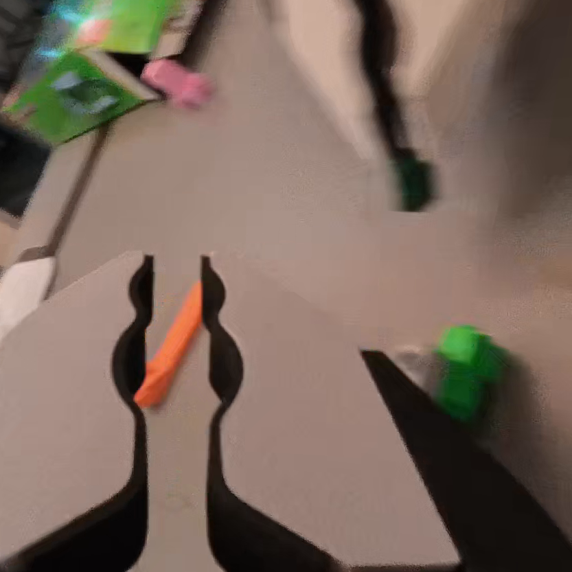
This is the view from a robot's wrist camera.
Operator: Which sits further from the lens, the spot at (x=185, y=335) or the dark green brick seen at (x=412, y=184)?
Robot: spot at (x=185, y=335)
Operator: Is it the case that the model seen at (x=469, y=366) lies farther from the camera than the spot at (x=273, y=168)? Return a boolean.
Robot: false
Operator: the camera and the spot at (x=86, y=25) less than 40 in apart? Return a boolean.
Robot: true
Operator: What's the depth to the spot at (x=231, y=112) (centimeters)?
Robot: 34.9
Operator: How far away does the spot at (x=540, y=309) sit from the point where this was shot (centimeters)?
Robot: 16.5
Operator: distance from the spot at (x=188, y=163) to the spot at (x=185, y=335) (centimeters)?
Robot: 14.4
